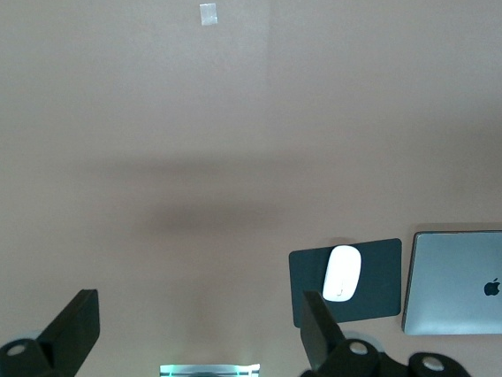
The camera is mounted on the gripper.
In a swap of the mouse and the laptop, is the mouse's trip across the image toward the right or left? right
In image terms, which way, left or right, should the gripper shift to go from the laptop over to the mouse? left
